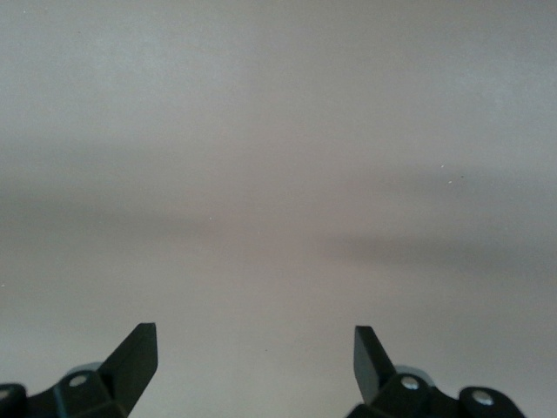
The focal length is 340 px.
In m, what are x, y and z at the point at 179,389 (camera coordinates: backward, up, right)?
(-0.561, -0.301, -0.169)

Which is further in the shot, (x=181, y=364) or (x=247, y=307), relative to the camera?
(x=181, y=364)

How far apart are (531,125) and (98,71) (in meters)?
0.538

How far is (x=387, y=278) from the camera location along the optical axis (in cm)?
46.6

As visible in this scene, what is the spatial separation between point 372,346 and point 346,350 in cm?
41.5

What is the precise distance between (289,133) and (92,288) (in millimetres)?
387

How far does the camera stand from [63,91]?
44.0 cm

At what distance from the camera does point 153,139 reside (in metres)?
0.446

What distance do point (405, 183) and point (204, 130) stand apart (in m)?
0.267

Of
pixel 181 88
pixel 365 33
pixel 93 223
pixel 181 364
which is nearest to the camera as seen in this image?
pixel 365 33

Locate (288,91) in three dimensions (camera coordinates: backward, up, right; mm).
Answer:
(-412, 145, 10)

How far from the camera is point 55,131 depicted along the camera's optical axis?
1.499 ft

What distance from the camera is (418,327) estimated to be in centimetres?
48.2

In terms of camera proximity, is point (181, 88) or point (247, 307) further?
point (247, 307)

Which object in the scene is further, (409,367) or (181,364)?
(181,364)

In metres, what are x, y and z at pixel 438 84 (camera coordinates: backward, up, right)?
(-0.393, 0.149, 0.185)

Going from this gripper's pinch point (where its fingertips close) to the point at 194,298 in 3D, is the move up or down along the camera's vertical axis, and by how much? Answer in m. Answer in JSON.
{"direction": "down", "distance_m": 0.073}

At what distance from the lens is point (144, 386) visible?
13.5cm

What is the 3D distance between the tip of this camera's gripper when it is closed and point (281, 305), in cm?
34.1

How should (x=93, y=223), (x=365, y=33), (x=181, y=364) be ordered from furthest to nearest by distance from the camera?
1. (x=181, y=364)
2. (x=93, y=223)
3. (x=365, y=33)

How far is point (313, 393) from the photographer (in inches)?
21.02

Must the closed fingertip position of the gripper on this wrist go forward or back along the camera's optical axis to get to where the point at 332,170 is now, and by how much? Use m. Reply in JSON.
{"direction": "forward", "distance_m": 0.269}

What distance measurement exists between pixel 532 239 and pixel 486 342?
0.527 ft

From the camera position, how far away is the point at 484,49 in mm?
378

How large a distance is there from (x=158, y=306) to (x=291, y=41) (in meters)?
0.421

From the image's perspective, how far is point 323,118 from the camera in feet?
1.368

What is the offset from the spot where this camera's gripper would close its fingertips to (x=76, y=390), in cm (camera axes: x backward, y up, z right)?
(6.3, 0.5, -5.1)
